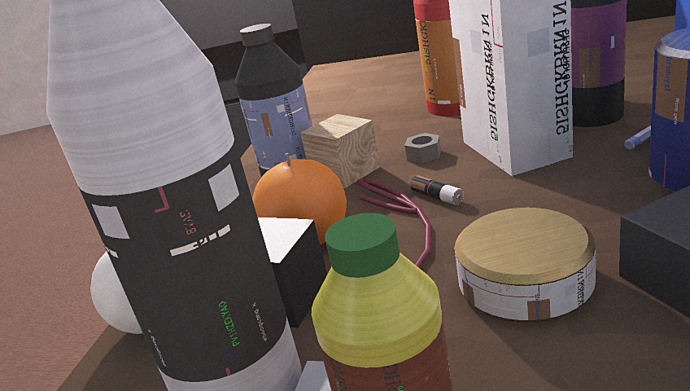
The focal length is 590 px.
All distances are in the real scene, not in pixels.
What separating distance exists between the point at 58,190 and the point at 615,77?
2383 millimetres

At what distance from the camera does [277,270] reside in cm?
37.3

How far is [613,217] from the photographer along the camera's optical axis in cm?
43.7

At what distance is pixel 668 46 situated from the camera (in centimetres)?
41.2

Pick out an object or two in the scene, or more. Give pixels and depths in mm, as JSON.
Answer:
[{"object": "bottle", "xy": [378, 313], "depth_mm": 241}, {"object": "battery", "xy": [437, 190], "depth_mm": 500}, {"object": "nut", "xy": [422, 147], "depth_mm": 571}]

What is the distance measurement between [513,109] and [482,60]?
0.052 m

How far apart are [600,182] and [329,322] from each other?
0.324 meters

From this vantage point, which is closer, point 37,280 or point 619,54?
point 619,54

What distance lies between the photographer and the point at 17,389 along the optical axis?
4.477 feet

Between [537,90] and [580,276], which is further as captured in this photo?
[537,90]

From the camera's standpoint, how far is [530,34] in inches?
18.53

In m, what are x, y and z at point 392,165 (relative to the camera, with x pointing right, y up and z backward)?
(0.047, 0.029, -0.587)

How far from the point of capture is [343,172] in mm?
557

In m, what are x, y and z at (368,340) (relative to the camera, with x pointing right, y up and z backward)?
(0.009, -0.059, -0.241)

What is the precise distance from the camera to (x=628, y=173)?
48.7 centimetres

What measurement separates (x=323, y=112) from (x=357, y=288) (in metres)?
0.547

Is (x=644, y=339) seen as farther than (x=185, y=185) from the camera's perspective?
Yes

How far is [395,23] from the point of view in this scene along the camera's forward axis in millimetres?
937
